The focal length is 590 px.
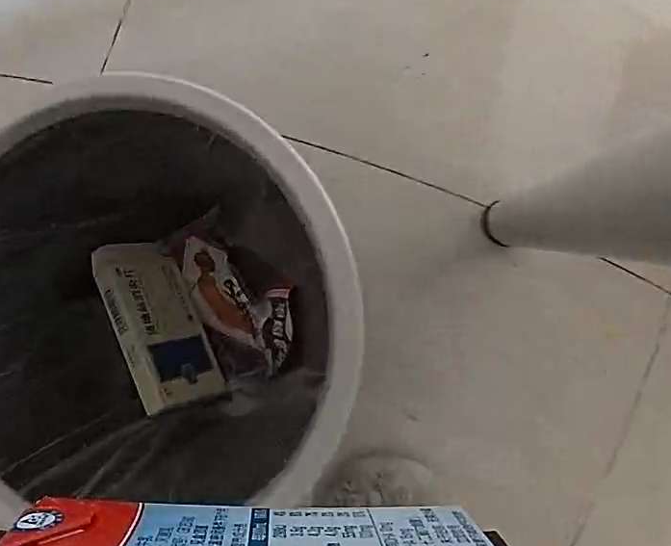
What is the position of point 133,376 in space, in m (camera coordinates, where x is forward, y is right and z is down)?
(0.426, -0.152, 0.076)

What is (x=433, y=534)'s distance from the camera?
0.334ft

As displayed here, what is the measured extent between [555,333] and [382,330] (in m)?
0.164

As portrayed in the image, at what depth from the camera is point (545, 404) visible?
52.7cm

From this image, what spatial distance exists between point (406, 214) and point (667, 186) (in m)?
0.335

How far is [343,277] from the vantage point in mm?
260

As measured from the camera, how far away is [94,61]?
1.782 ft

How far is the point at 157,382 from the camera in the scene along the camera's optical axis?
1.403 ft

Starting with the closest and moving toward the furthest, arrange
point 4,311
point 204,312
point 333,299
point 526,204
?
point 333,299
point 4,311
point 526,204
point 204,312

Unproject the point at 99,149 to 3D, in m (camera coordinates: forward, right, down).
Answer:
(0.323, -0.133, -0.075)

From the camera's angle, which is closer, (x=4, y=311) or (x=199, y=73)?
(x=4, y=311)

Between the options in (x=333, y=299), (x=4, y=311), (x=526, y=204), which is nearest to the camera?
(x=333, y=299)

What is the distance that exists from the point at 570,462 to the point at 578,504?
4.5 cm

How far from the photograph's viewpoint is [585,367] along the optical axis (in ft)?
1.725

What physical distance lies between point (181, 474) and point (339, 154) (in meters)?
0.312

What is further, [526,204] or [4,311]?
[526,204]

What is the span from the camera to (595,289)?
0.526 m

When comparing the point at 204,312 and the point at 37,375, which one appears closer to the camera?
the point at 37,375

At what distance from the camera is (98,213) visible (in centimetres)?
39.7

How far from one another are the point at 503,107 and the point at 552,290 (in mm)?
172

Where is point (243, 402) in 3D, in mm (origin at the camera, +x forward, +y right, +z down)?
(465, -74, 103)

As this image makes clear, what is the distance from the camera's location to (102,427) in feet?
1.253

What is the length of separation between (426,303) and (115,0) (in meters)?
0.433
